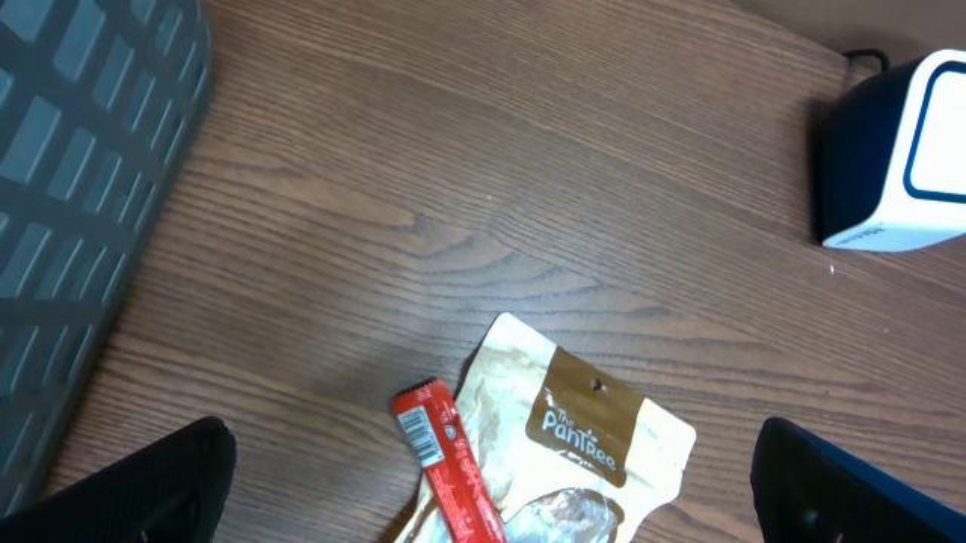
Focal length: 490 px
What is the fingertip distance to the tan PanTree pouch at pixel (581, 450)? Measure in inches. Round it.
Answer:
8
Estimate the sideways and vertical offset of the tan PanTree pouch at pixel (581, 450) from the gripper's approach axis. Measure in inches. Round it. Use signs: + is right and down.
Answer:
2, 6
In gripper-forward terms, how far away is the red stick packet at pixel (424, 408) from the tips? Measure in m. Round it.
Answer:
0.15
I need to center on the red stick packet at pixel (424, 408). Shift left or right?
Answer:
left
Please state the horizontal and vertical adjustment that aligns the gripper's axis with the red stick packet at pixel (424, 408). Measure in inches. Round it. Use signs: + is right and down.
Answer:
-1, 5
